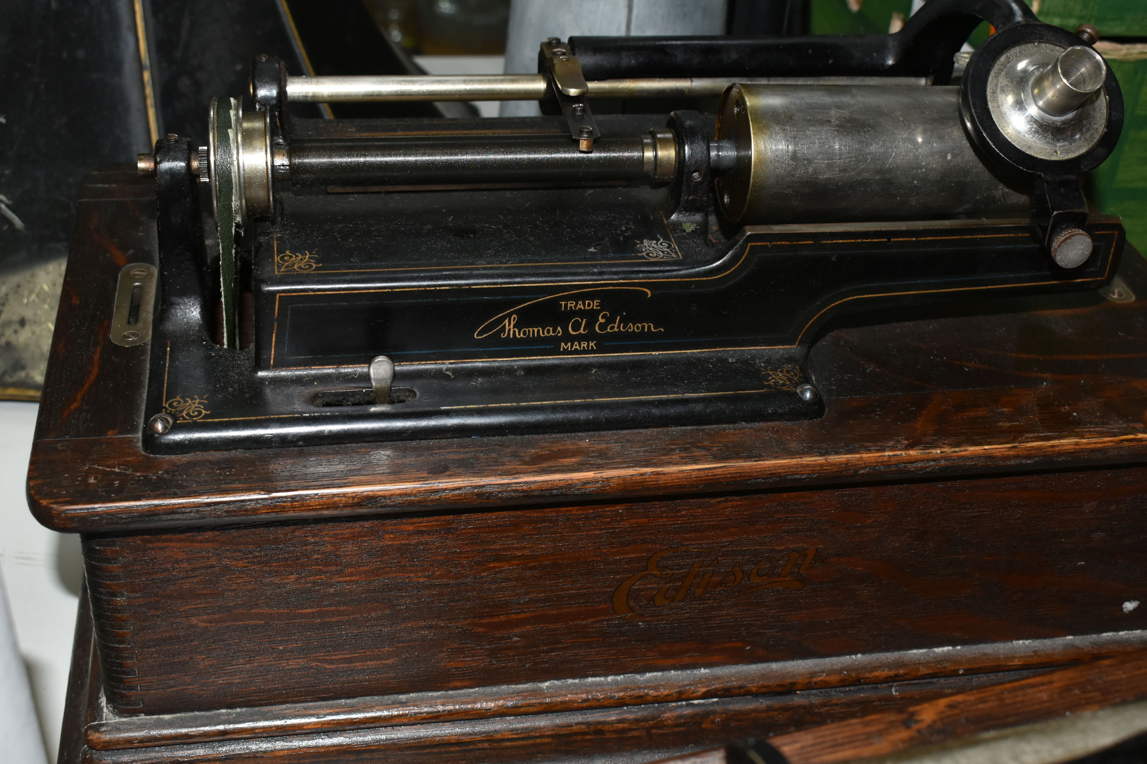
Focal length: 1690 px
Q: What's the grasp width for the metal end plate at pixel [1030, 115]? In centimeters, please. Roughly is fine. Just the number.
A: 4
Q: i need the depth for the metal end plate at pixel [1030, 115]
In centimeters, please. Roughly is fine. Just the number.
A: 54
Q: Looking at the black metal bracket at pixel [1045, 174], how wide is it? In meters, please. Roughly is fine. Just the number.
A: 0.05
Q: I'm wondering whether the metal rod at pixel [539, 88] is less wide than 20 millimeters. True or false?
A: true
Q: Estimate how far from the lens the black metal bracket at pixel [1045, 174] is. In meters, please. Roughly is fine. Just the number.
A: 0.55
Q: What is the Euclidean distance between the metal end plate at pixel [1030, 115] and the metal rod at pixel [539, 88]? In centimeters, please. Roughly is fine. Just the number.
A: 18
